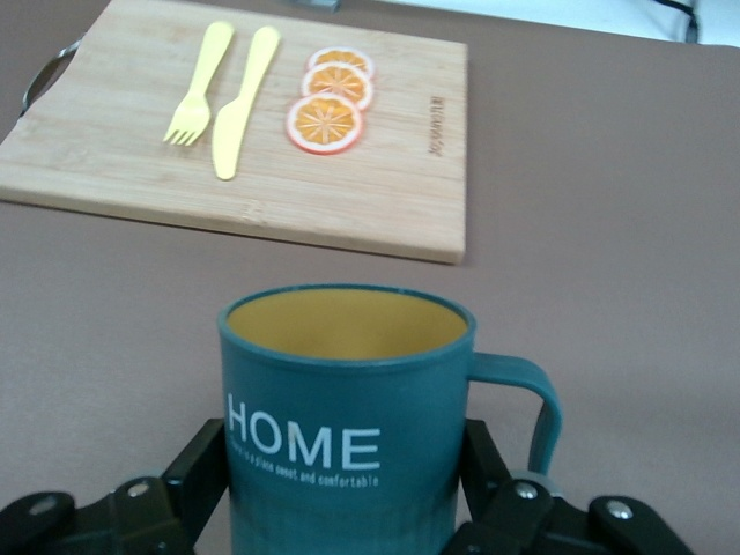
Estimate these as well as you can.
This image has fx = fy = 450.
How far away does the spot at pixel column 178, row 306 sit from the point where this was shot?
~27.6 cm
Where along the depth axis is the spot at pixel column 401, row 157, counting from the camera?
~33.5 cm
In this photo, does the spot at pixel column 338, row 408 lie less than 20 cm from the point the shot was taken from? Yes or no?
yes
